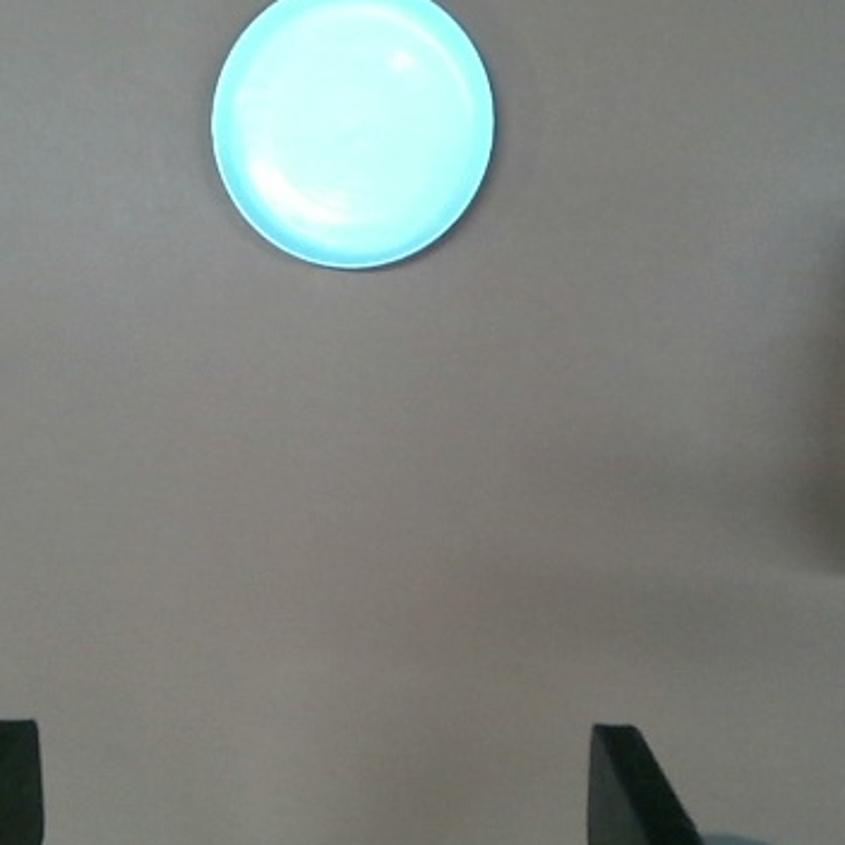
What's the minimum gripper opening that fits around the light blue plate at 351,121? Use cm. 18.5
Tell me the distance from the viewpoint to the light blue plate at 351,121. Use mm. 618
